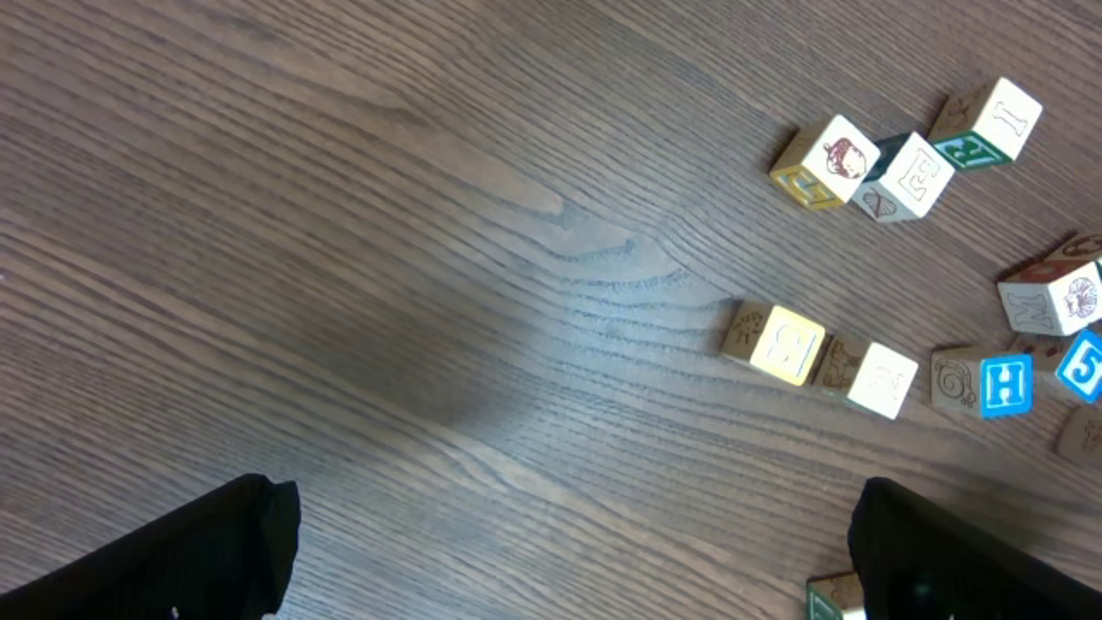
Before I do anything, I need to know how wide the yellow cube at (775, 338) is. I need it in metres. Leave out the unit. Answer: 0.041
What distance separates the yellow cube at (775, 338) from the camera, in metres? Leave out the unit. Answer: 0.260
